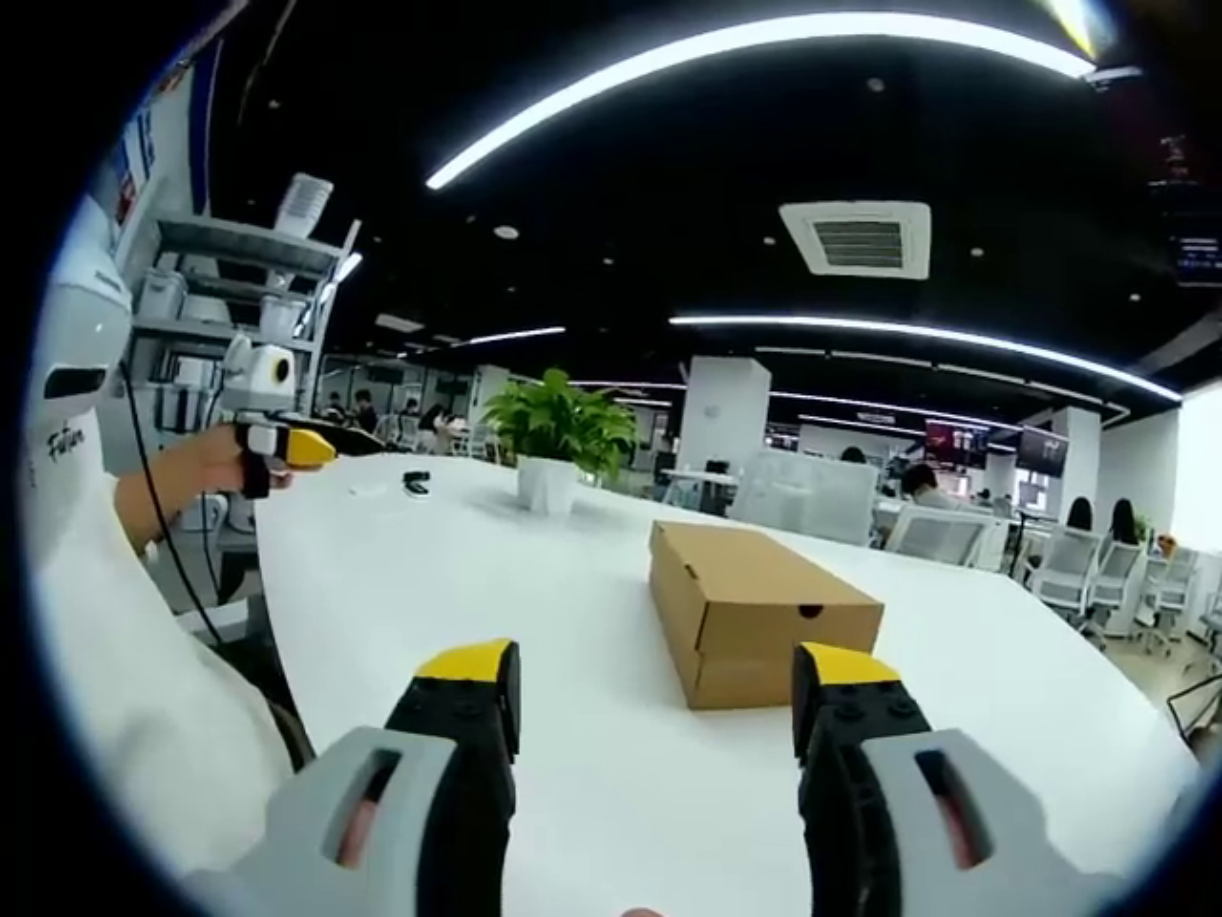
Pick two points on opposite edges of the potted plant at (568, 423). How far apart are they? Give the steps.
True size ~ 26.0 cm
Edges: (517, 464), (606, 394)
Size in the image = sqrt((606 - 517)**2 + (464 - 394)**2) = 113 px
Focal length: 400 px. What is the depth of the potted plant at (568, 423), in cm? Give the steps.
Distance = focal length * true size / size in the image = 400 * 26.0 / 113 = 92.0 cm
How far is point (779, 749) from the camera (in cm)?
21.4
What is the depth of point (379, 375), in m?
4.795
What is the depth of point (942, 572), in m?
0.770
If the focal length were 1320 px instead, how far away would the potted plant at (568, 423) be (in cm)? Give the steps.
Distance = focal length * true size / size in the image = 1320 * 26.0 / 113 = 303.7 cm
